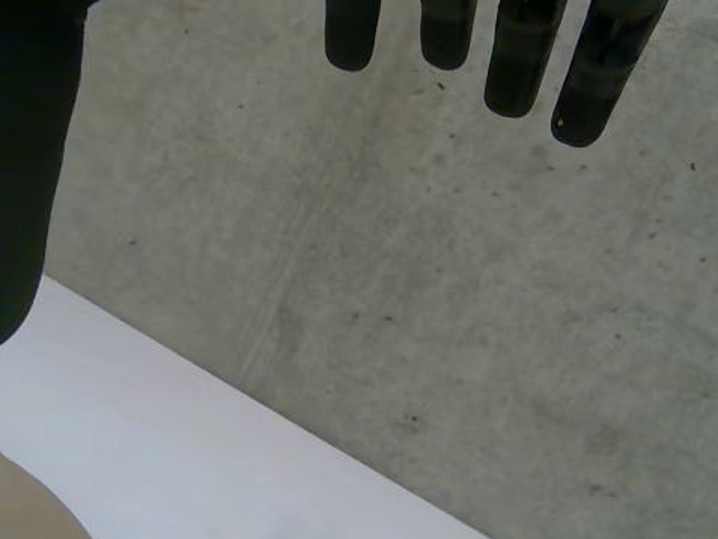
Weighing the spot at (316, 389) against the spot at (39, 475) for camera distance, the nearer is the spot at (39, 475).
The segment joining the spot at (178, 232) and the spot at (39, 475) has a length of 14.5 in.
The distance from the camera to the spot at (161, 348) comes out to 29.5 in.
The estimated distance from the spot at (315, 56) to the spot at (392, 2) is 4.1 in.
The camera is separated from the spot at (315, 56) by 27.2 in.
Between the spot at (316, 389) and the spot at (161, 348), the distance is 8.3 in.
Of the two, the spot at (634, 479) and the spot at (178, 232), the farther is the spot at (178, 232).
The estimated depth of the spot at (392, 2) from the camera is 26.2 in.
